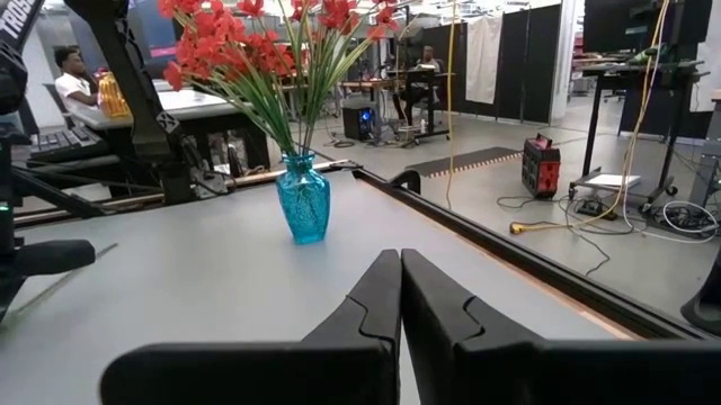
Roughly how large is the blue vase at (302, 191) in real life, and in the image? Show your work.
Actual size ≈ 12.9 cm
Endpoints: (301, 156), (305, 243)
Size in pixels = √((305 - 301)² + (243 - 156)²) = 87 px
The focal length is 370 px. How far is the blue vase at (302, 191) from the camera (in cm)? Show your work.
Distance = focal length × actual size / size in pixels = 370 × 12.9 / 87 = 54.9 cm
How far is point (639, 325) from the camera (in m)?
0.331
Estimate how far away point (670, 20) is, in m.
2.340
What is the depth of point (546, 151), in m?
3.411
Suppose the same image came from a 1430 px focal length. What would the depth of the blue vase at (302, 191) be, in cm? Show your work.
Distance = focal length × actual size / size in pixels = 1430 × 12.9 / 87 = 212.0 cm
